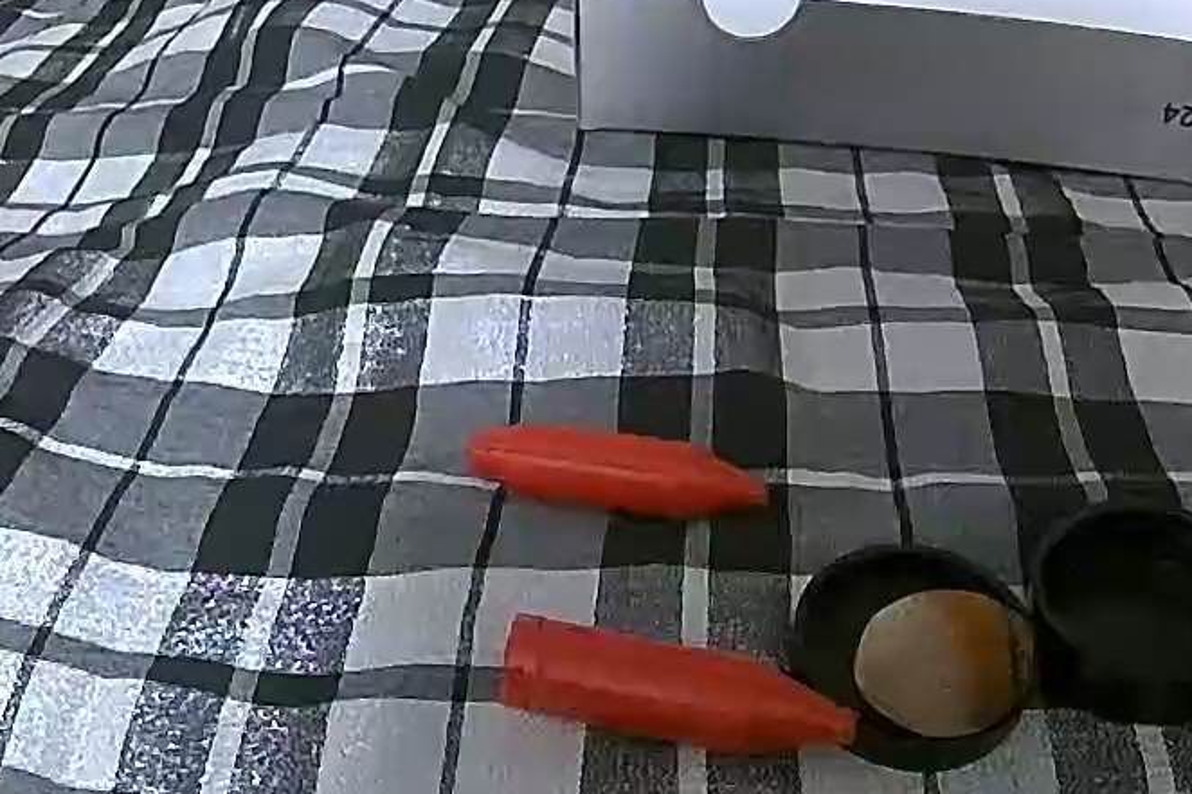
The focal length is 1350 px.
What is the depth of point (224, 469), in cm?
21.0
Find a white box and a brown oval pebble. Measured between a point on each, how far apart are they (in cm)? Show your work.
White box: pixel (957, 17), depth ≈ 26.6 cm
Brown oval pebble: pixel (946, 658), depth ≈ 16.3 cm
Difference across the image ≈ 12.9 cm
Depth difference = 26.6 − 16.3 = 10.3 cm
Straight-line distance = √(difference across the image² + depth difference²) = √(12.9² + 10.3²) = 16.5 cm
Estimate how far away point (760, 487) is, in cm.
20.0
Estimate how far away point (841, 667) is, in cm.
17.3
